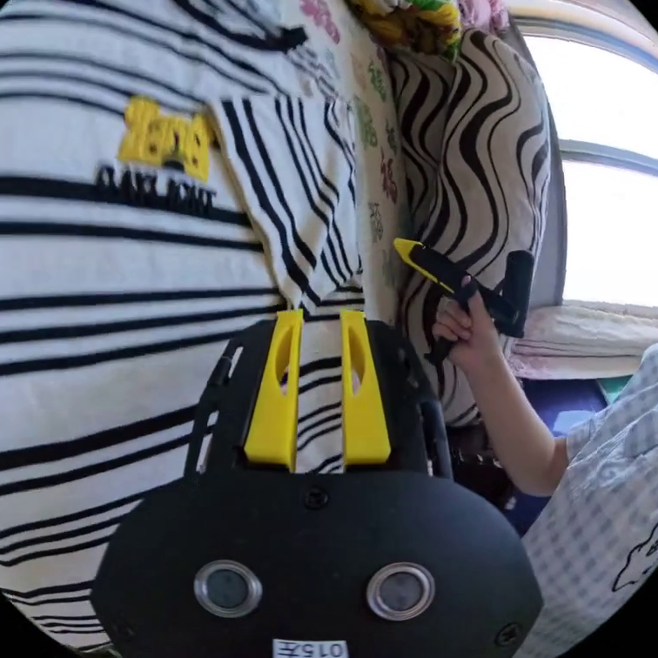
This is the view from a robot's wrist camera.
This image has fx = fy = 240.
Along the camera's viewing axis, point (129, 270) is 11 cm out.
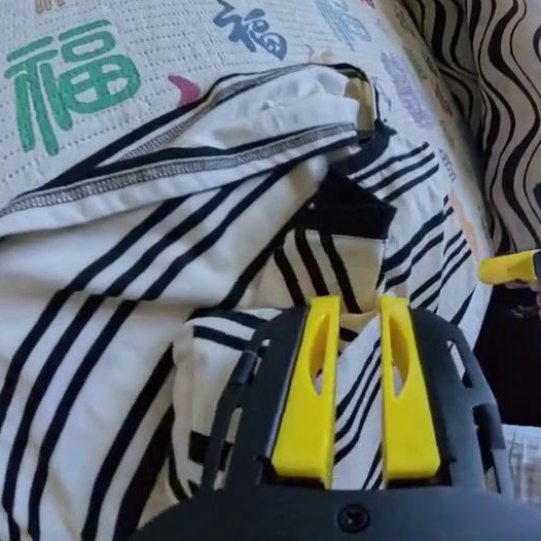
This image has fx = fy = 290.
Along the camera's viewing axis, point (152, 354) is 16 cm out.
